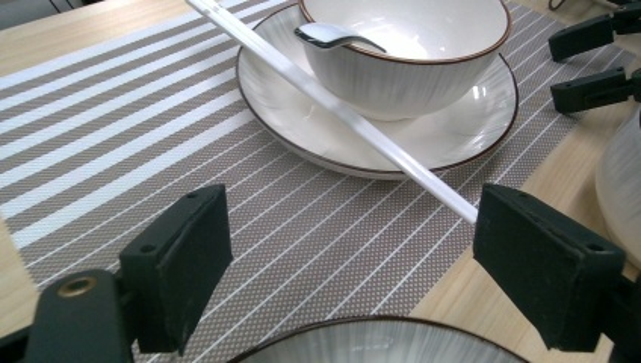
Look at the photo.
which is nearer, point (162, 298) or point (114, 220) point (162, 298)
Which one is less deep in the scene, point (495, 112) or point (362, 136)? point (362, 136)
Give the 3D distance separating point (495, 112) and point (570, 129). approx. 3.1 inches
Depth estimate for point (570, 129), please. approx. 9.2 inches
